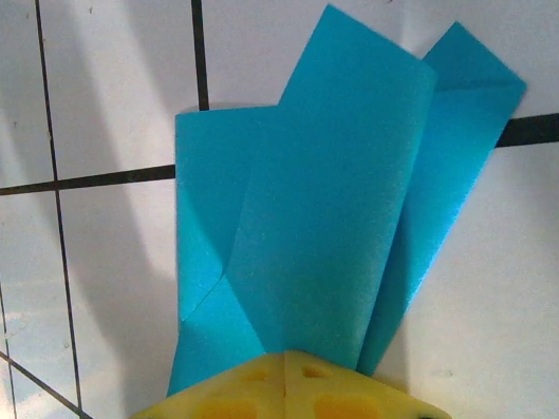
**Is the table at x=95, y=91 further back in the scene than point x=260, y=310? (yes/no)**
Yes

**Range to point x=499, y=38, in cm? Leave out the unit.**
6.2

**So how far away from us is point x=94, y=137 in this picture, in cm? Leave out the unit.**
14.7

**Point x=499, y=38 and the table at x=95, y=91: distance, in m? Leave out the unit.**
0.126

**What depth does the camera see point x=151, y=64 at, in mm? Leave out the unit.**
120

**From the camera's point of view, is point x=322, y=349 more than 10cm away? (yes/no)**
No

